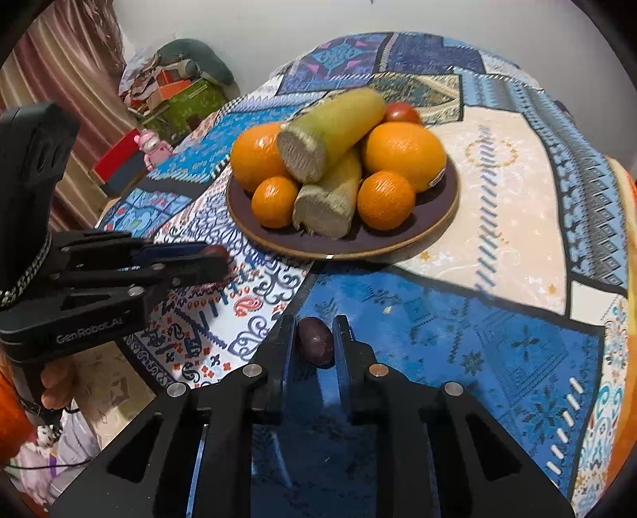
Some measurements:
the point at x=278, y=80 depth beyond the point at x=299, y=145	12.1 inches
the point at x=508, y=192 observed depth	5.5 inches
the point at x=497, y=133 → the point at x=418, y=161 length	5.7 inches
